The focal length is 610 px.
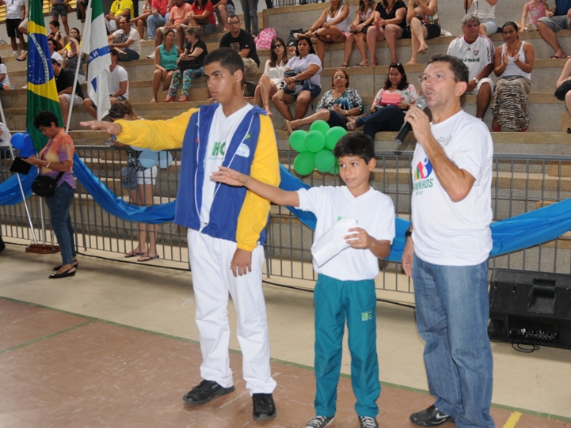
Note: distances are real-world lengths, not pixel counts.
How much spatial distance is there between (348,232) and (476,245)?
0.62m

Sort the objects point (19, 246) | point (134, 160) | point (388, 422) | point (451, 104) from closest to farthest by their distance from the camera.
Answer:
point (451, 104), point (388, 422), point (134, 160), point (19, 246)

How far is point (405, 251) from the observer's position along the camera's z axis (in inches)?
131

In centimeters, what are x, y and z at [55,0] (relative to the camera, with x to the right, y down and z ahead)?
(-646, -601, 1743)

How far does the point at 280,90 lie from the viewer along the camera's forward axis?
914cm

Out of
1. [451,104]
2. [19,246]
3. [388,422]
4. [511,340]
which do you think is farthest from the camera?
[19,246]

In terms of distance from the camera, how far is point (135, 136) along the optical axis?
3.69 m

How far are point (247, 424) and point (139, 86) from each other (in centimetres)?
1006

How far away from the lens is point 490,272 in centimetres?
572

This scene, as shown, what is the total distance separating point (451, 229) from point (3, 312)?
452 centimetres

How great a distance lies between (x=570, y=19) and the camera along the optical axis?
812 cm

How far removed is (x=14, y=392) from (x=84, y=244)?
405cm

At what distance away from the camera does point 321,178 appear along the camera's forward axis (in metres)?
6.93

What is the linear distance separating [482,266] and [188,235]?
1745 mm

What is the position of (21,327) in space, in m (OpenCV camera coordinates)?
(-2.24, 0.96, 5.35)

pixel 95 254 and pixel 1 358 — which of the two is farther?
pixel 95 254

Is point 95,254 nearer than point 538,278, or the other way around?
point 538,278

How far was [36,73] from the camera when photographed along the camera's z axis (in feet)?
25.6

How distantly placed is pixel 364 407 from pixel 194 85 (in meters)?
9.22

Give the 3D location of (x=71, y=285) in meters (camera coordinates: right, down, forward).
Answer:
(-2.27, 0.76, 6.64)

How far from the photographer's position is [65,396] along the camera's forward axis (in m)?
3.98

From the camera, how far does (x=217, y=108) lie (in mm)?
3714

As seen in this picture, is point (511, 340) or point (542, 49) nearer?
point (511, 340)
